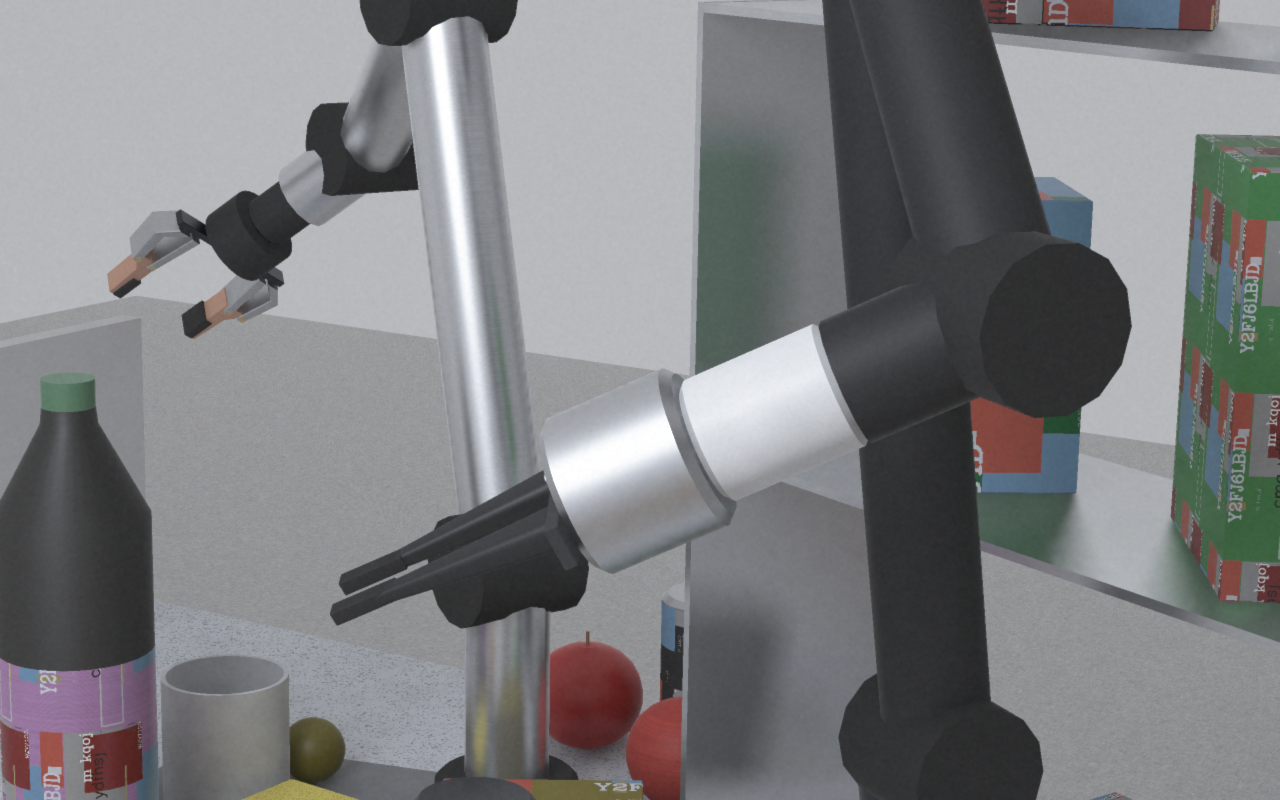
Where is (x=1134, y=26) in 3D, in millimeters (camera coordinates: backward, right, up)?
(-1268, 252, 190)

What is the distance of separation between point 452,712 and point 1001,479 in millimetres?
559

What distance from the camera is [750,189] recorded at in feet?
4.791

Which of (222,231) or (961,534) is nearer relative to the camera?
(961,534)

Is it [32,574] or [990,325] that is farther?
[32,574]

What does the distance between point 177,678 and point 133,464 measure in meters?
0.443

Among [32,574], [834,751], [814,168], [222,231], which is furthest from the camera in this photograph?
[222,231]

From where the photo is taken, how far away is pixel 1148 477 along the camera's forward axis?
1.408 m

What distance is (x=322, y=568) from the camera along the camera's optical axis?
4853 mm

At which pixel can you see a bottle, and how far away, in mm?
(76, 613), 1370 mm

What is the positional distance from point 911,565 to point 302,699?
2.457ft

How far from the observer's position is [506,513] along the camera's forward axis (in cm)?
106.2

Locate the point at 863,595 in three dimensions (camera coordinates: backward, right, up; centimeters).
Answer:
(-157.3, 14.1, -12.3)

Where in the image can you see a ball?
(315,749)

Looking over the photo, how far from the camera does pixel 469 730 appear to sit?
1.548m

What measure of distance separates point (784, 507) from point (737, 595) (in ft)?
0.200

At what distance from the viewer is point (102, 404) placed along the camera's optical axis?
1.973m

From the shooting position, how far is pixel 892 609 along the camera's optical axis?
1176 millimetres

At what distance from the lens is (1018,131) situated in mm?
1027
